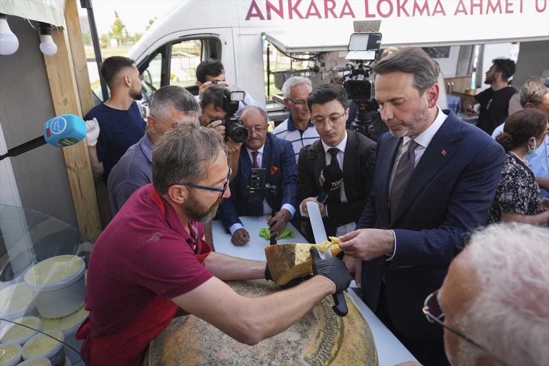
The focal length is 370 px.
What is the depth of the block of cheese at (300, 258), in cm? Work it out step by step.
Opposite edges: (268, 265), (341, 250)
Physical size ≈ 33.9 cm
Size in the image = √((341 − 268)² + (265 − 250)²) = 75 px
Distance from the camera = focal length × physical size ÷ size in the image = 370 × 33.9 ÷ 75 = 167.2 cm
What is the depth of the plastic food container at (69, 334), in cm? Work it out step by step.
Opposite edges: (77, 310), (76, 365)
Physical size ≈ 31.6 cm
Size in the image = √((77 − 76)² + (365 − 310)²) = 55 px
Distance from the camera = focal length × physical size ÷ size in the image = 370 × 31.6 ÷ 55 = 212.6 cm
